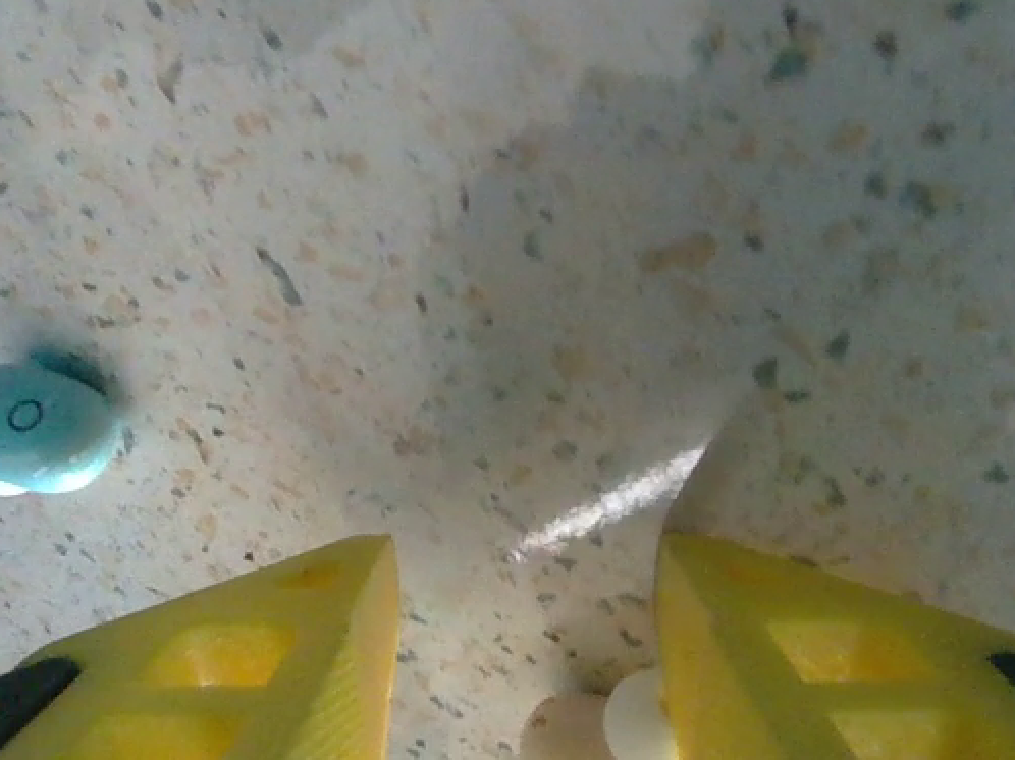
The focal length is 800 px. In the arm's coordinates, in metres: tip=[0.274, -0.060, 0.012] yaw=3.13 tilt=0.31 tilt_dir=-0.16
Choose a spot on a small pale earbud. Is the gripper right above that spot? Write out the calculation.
Small pale earbud: pixel (590, 728)
Spot straight below the gripper: (535, 553)
Offset right in the image ~ 0.008 m
Offset up in the image ~ -0.023 m
Image right, in the arm's axes = (cos(yaw), sin(yaw)) = (cos(3.13), sin(3.13)) = (-1.000, 0.012)
Image up, in the arm's axes = (-sin(yaw), cos(yaw)) = (-0.012, -1.000)
Move = offset right * image right + offset up * image up = 0.008 * (-1.000, 0.012) + (-0.023) * (-0.012, -1.000) = (-0.008, 0.023) m
Goal = tip + move = (0.274, -0.060) + (-0.008, 0.023) = (0.266, -0.037) m
Distance to move = sqrt((-0.008)**2 + 0.023**2) = 0.024 m
Lined up (within 0.02 m)? 0.024 >= 0.02, so no
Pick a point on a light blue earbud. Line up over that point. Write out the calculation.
Light blue earbud: pixel (35, 426)
Spot straight below the gripper: (535, 553)
Offset right in the image ~ -0.062 m
Offset up in the image ~ 0.013 m
Image right, in the arm's axes = (cos(yaw), sin(yaw)) = (cos(3.13), sin(3.13)) = (-1.000, 0.012)
Image up, in the arm's axes = (-sin(yaw), cos(yaw)) = (-0.012, -1.000)
Move = offset right * image right + offset up * image up = -0.062 * (-1.000, 0.012) + 0.013 * (-0.012, -1.000) = (0.062, -0.014) m
Goal = tip + move = (0.274, -0.060) + (0.062, -0.014) = (0.336, -0.074) m
Distance to move = sqrt(0.062**2 + (-0.014)**2) = 0.064 m
Lined up to begin with (within 0.02 m)? 0.064 >= 0.02, so no
